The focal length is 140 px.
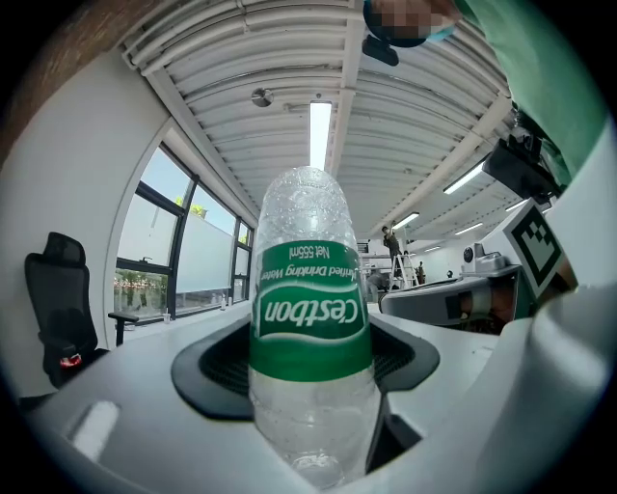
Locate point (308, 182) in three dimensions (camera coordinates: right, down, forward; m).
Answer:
(0.001, -0.044, 0.100)

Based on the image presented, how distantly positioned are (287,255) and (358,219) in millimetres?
4744

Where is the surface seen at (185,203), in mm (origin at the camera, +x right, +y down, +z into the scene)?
(-1806, -619, 1751)

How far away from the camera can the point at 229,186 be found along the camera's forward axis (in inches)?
96.71

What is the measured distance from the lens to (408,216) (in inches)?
129.44

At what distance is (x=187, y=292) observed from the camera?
1.845 meters

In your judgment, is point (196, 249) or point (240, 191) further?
point (240, 191)

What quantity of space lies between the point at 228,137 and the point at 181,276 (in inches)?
83.34

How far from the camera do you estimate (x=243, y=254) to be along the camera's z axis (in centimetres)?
384.1

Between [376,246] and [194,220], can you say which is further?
[376,246]

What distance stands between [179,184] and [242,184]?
1.286 meters

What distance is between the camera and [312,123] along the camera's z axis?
120.8 cm

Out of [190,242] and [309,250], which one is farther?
[190,242]

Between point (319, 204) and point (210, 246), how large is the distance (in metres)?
3.015

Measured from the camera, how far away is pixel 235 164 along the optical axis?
2167mm

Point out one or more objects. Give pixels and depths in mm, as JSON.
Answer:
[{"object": "bottle", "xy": [311, 317], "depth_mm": 63}]

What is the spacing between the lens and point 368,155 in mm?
1982

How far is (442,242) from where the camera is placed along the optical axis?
4425mm
